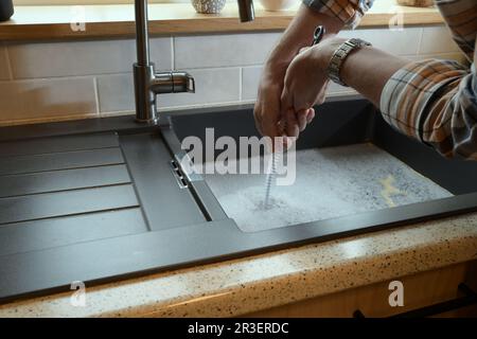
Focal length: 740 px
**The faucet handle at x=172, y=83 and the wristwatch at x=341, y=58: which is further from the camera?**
faucet handle

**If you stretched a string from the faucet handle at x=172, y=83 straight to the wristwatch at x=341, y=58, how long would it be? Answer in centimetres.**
38.7

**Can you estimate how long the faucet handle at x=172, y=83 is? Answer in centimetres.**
7.8

